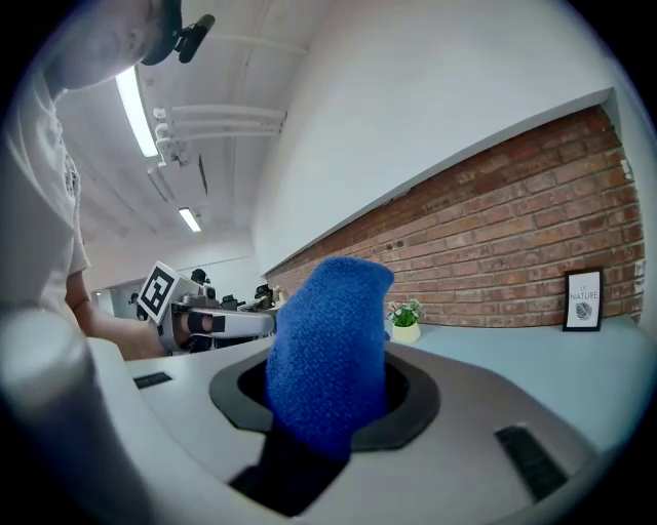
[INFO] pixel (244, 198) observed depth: 3.0 metres
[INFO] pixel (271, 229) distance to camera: 2.3 metres
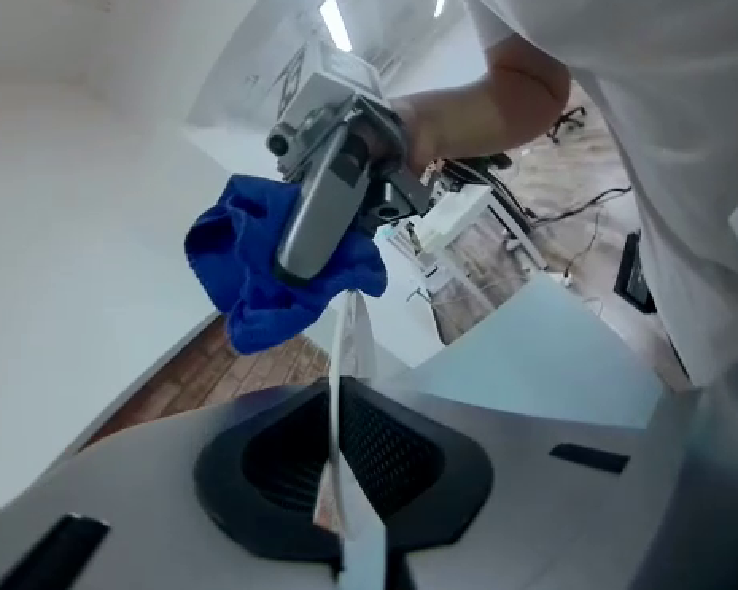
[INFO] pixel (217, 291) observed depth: 0.1 metres
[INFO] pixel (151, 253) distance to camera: 0.5 metres
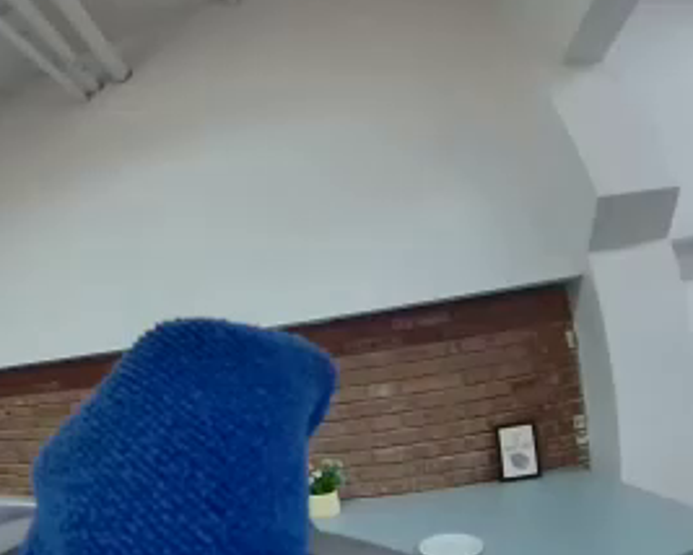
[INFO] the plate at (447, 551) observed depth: 0.9 metres
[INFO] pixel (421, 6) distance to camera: 1.8 metres
